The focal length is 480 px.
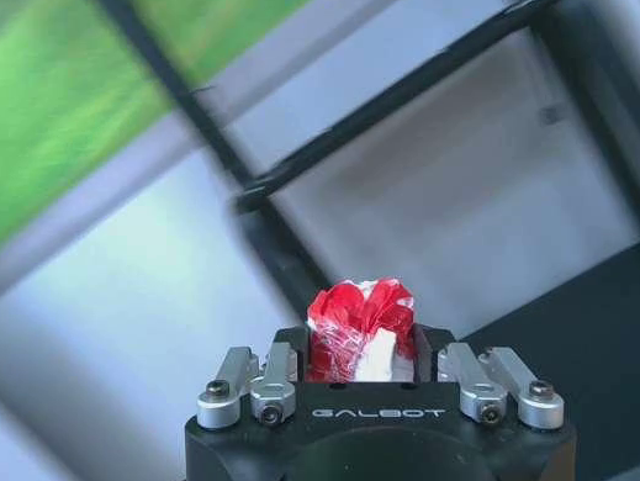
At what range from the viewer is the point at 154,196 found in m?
0.98

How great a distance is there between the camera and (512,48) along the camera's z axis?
0.81 meters

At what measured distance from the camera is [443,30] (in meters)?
0.81

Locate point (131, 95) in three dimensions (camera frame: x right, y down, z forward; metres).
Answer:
(-0.353, -0.272, 0.909)

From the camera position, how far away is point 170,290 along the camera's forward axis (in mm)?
1053

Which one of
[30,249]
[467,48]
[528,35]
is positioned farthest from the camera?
[30,249]

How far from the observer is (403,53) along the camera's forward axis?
83.2 cm

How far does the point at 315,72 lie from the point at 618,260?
2.138ft

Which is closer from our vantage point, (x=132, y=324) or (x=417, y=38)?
(x=417, y=38)

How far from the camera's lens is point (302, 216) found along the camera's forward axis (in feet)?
3.14

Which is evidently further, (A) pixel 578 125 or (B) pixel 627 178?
(A) pixel 578 125

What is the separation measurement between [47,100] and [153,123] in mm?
209

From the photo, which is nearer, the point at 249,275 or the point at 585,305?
the point at 585,305

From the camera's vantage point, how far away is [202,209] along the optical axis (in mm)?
977

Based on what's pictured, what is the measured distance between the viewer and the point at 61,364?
115.8cm

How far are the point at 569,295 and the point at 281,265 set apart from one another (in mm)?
544

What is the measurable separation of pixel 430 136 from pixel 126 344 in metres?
0.81

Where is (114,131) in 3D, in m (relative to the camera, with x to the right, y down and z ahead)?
(-0.396, -0.211, 0.937)

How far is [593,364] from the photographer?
0.71m

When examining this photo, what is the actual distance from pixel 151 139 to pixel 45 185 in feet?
0.83

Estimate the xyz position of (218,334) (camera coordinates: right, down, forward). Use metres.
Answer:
(-0.223, 0.208, 1.081)

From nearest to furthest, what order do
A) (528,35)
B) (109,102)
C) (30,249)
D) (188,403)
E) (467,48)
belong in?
(467,48), (528,35), (109,102), (30,249), (188,403)

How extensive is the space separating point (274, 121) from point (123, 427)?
84.8cm
